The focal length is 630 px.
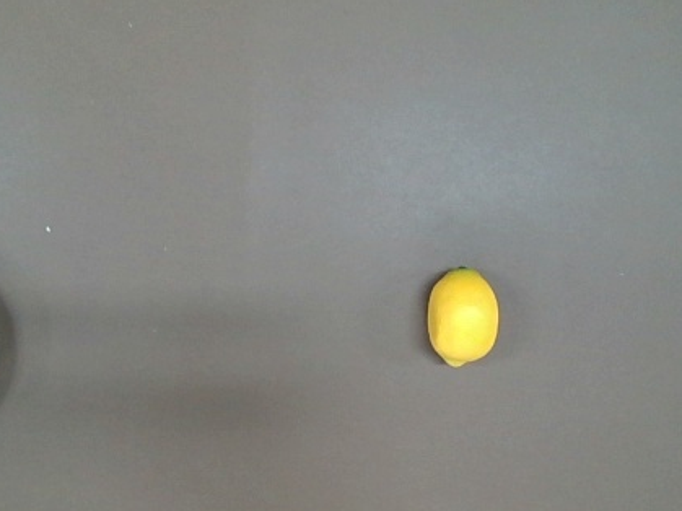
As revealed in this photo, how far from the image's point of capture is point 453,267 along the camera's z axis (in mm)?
614

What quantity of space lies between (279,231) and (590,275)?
301 millimetres

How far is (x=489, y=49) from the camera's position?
1.975 ft

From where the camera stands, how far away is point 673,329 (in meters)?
0.62

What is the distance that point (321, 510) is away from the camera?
0.62 m

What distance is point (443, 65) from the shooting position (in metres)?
0.60

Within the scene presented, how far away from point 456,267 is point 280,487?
283 mm

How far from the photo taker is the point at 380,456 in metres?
0.62

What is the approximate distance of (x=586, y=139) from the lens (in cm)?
60.7

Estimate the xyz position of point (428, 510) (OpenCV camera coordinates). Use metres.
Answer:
(0.089, 0.260, 0.626)

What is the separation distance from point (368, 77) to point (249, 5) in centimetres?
12.8

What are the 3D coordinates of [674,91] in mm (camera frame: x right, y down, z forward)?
(306, -149, 606)

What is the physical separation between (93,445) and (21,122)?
1.072 feet

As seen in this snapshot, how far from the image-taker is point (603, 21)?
1.974 ft

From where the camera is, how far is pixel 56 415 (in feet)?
2.02

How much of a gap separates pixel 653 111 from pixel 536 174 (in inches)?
4.71

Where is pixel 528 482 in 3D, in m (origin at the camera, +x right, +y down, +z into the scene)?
(0.188, 0.229, 0.626)

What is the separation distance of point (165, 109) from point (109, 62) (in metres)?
0.07
